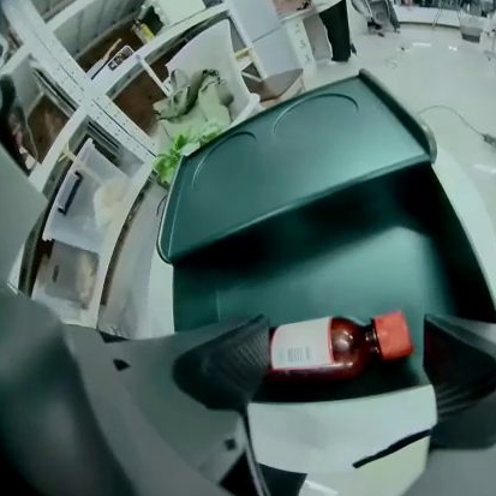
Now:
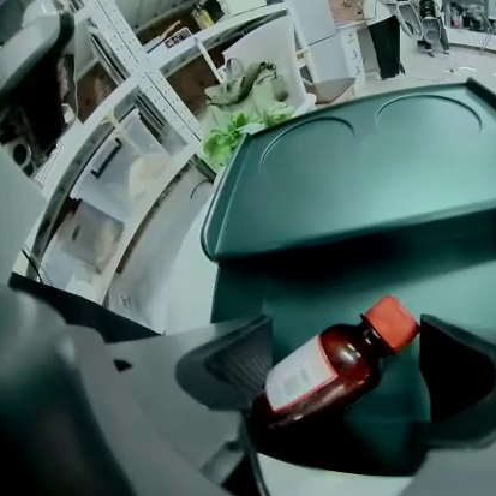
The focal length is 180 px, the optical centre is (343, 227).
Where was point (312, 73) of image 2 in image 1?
[260, 69]
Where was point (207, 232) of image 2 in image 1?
[160, 240]
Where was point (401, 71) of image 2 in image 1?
[353, 54]
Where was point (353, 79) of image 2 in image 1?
[301, 70]
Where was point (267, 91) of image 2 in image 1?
[212, 98]
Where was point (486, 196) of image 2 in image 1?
[342, 177]
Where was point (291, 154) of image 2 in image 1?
[215, 169]
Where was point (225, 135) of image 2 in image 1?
[169, 157]
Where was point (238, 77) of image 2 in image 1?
[183, 88]
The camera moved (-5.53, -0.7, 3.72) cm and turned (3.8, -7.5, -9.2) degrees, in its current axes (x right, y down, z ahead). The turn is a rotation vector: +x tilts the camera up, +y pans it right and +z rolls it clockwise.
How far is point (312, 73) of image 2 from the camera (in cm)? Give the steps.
In image 1: (260, 69)
Lens distortion: too large to triangulate
Depth by eye ≈ 109.5 cm
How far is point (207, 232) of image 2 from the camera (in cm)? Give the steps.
In image 1: (160, 240)
Lens distortion: too large to triangulate
Depth by eye ≈ 10.4 cm
